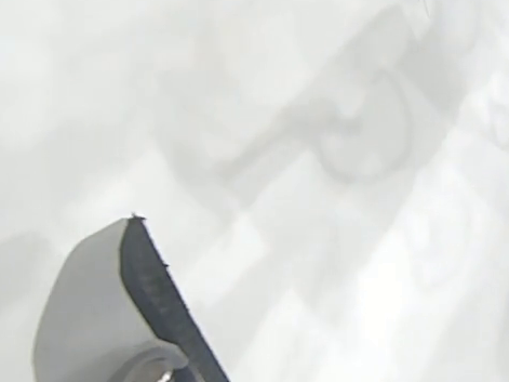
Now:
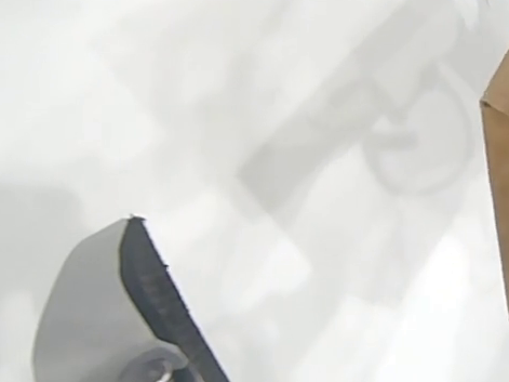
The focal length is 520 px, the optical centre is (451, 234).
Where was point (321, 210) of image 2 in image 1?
[268, 202]
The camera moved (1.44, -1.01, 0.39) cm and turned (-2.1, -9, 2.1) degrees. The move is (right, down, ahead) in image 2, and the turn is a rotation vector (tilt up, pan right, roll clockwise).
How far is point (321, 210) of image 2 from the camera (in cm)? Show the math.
In image 1: (268, 202)
Lens distortion: small
Corrected for the turn = (268, 202) rotated by (2.1, 9, -2.1) degrees = (354, 190)
Parallax in x = 354 - 321 = 33 px
Pixels from centre = 354 - 451 = -97 px
Depth = (focal length * move right - pixels from centre * move ahead) / parallax = (520 * 1.44 - (-97) * 0.39) / 33 = (748.8 - (-37.83)) / 33 = 786.63 / 33 = 23.8 cm
